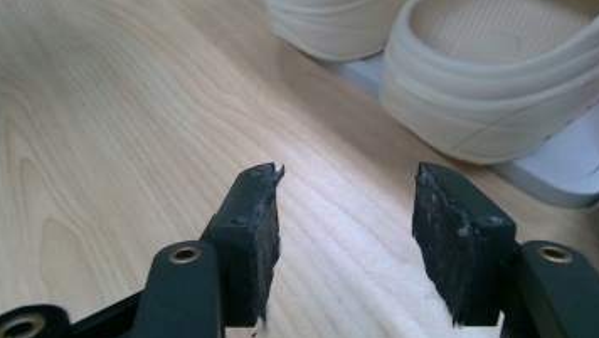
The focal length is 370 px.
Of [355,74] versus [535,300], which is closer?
[535,300]

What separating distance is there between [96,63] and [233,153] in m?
0.16

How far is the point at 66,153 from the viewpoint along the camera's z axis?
0.24 meters

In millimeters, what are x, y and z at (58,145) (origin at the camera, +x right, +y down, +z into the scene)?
(-156, -15, 243)

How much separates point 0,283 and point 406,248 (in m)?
0.20

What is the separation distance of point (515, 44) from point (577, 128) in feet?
0.17

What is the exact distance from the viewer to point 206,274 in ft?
0.21

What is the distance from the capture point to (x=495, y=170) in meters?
0.18

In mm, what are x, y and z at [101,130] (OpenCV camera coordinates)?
(-129, -25, 245)

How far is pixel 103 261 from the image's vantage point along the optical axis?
188mm

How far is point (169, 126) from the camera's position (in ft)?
0.78

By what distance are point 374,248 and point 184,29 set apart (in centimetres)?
23.8

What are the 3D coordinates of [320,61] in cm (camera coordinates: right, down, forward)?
(1.5, -7.3, 24.8)

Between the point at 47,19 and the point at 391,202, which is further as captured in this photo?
the point at 47,19

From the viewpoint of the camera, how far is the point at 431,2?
173 millimetres

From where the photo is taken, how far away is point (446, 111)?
0.15 meters

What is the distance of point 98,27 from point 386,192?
29.0 centimetres

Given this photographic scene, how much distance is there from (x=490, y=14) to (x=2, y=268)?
28.4cm

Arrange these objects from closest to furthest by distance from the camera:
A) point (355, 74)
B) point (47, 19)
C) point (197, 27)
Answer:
1. point (355, 74)
2. point (197, 27)
3. point (47, 19)

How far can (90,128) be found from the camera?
0.25 m

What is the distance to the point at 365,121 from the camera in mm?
214

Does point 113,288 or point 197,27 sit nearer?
point 113,288

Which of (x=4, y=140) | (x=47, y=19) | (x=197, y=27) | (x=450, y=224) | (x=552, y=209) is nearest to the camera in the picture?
(x=450, y=224)
